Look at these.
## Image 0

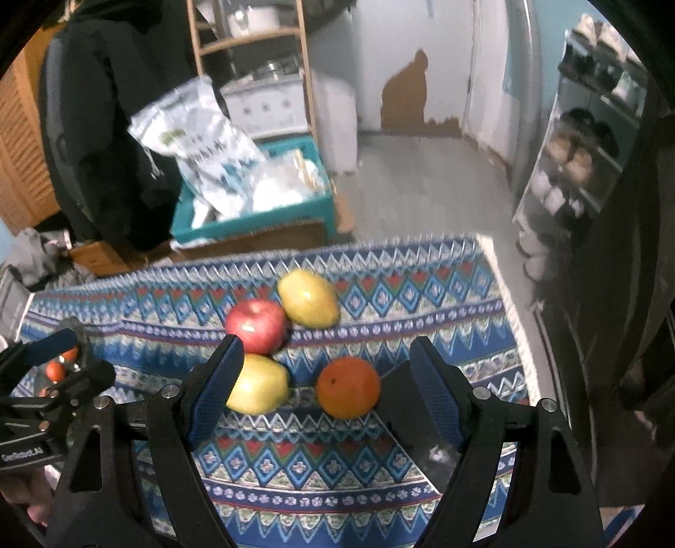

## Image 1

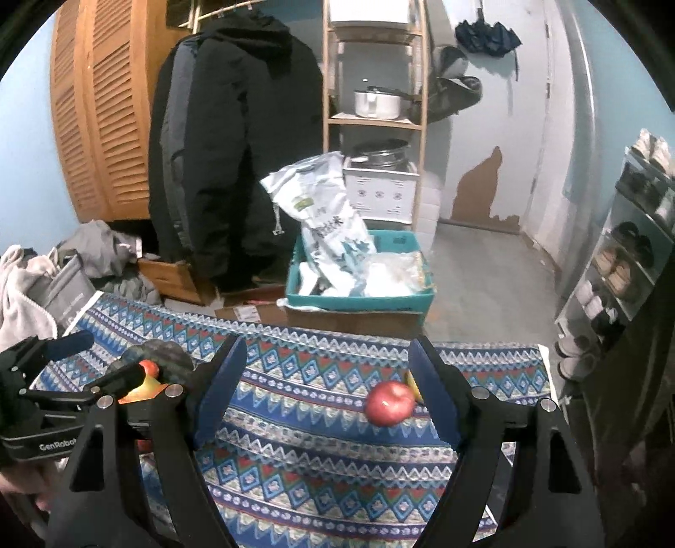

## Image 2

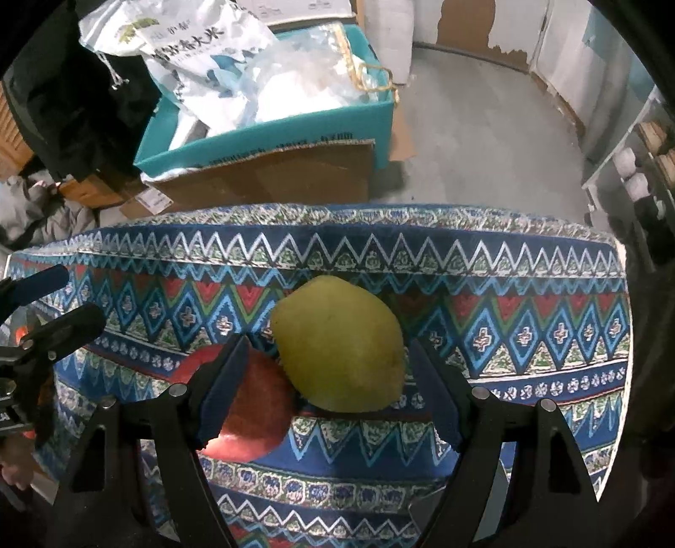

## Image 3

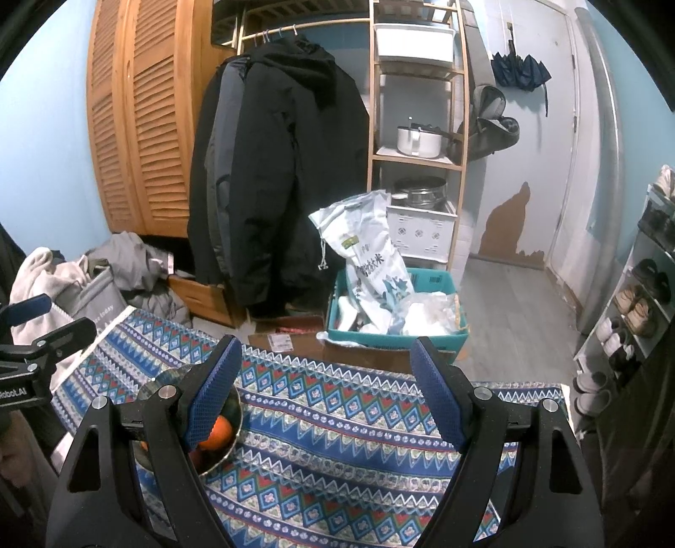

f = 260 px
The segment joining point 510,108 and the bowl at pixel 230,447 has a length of 185.2 centimeters.
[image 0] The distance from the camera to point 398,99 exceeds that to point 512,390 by 103.3 centimeters.
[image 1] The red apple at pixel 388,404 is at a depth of 32.0 centimeters.
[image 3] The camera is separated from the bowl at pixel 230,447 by 32.3 centimeters.
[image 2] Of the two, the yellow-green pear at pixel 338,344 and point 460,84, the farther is point 460,84.
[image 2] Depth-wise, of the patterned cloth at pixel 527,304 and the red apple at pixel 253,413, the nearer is the red apple.
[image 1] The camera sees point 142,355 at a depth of 42.0 centimeters.
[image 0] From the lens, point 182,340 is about 32.1 centimeters away.
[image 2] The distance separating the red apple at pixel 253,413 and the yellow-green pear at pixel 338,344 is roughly 5.4 centimeters.
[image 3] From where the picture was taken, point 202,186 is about 65.1 centimeters away.
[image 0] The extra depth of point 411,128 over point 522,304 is 71.7 centimeters.
